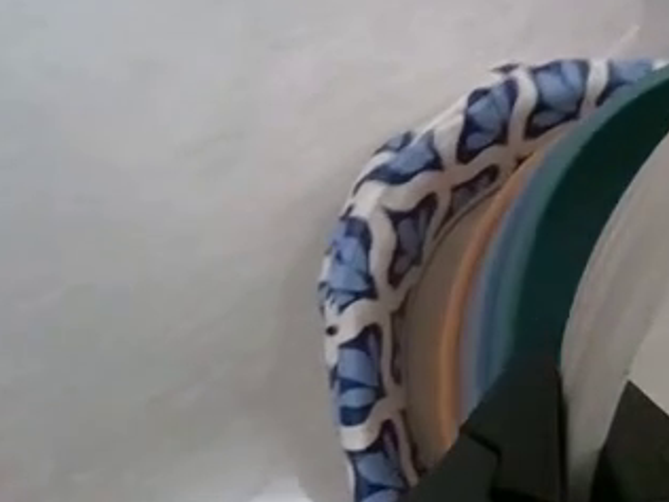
Camera-to-pixel [663, 490] range? Answer in centimeters. Answer: ~5.7 centimeters
How long would a straight line from pixel [197, 24] to pixel [242, 386] be? Answer in centimeters. Answer: ~12.3 centimeters
Quick one: depth of pixel [538, 9]? Answer in centimeters. Answer: ~27.5 centimeters
For this photo, is pixel [242, 386] or pixel [405, 236] closer to the camera? Answer: pixel [405, 236]
What is the distance between the camera and pixel [197, 24]? Answer in centimeters. Answer: ~24.6 centimeters
What's the z-distance of pixel [151, 337] from the camera? Answer in centimeters. Answer: ~22.9 centimeters
